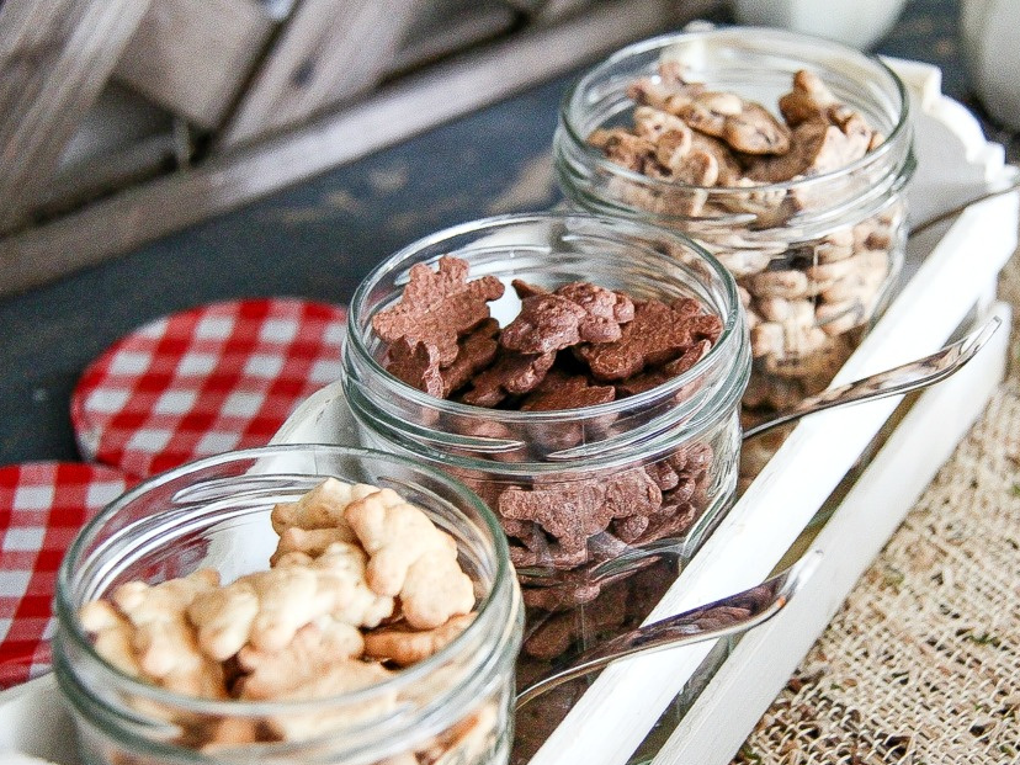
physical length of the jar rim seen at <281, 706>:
10 centimeters
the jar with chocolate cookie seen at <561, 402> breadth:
11 centimeters
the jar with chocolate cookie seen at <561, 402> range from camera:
54 centimeters
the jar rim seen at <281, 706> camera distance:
44 centimeters
